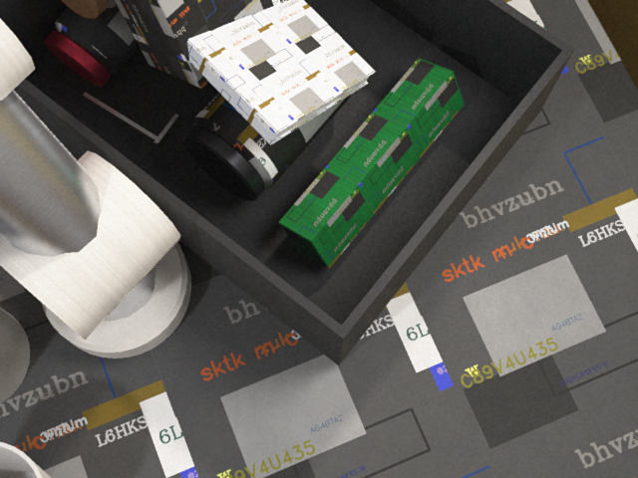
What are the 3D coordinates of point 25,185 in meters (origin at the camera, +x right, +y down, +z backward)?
(-0.185, -0.034, -0.591)

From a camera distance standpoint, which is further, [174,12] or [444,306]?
[444,306]

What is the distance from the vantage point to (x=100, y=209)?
2.121 feet

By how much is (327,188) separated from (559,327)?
0.762 feet

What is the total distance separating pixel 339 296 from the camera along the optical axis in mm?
810

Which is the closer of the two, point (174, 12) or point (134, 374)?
point (174, 12)

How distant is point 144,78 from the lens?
869mm

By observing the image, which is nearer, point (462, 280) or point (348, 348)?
point (348, 348)

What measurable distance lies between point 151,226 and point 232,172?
12.5 centimetres

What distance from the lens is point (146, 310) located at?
0.772 metres

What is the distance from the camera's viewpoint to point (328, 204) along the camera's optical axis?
30.65 inches

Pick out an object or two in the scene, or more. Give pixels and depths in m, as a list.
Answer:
- hex key (132, 122): 0.848 m

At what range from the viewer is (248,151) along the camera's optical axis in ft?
2.496

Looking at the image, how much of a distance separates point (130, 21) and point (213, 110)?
96mm

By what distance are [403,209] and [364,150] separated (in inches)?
2.79

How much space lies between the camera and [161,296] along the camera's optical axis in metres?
0.775

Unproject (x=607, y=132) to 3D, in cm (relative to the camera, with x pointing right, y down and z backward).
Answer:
(26.4, -9.7, -86.0)

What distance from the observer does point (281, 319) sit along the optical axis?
79.8 cm
